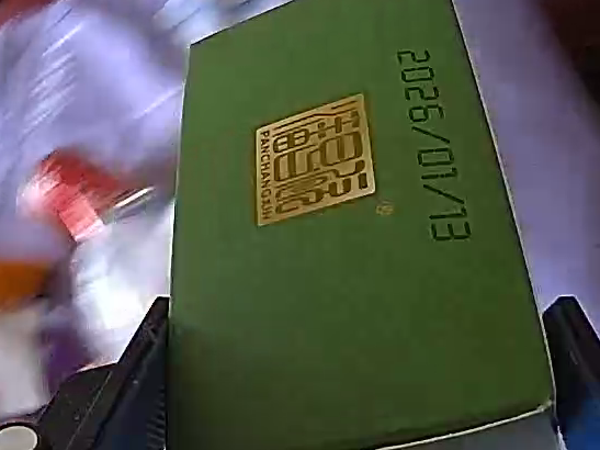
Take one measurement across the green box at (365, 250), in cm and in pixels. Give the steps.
Physical size ≈ 5.6 cm
Edge pixels: (171, 299), (513, 213)
Apparent size = √((513 - 171)² + (299 - 213)²) = 353 px
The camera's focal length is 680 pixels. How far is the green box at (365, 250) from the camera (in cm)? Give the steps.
Depth = focal length · physical size / apparent size = 680 · 5.6 / 353 = 10.8 cm
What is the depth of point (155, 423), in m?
0.091
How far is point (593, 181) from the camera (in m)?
0.304
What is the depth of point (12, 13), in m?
0.796
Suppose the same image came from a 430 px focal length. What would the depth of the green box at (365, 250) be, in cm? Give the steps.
Depth = focal length · physical size / apparent size = 430 · 5.6 / 353 = 6.8 cm
